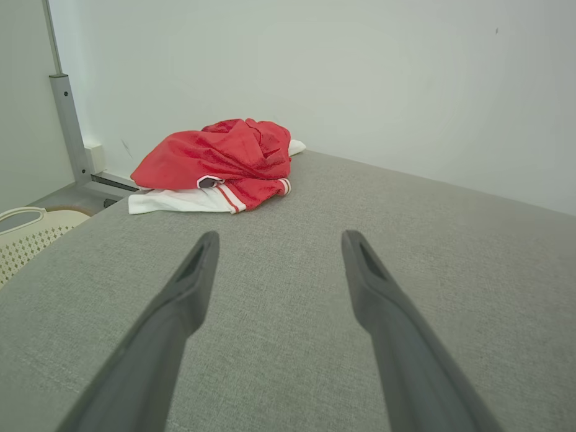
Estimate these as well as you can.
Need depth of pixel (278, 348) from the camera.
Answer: ~0.219 m
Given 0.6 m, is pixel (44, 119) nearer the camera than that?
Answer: no
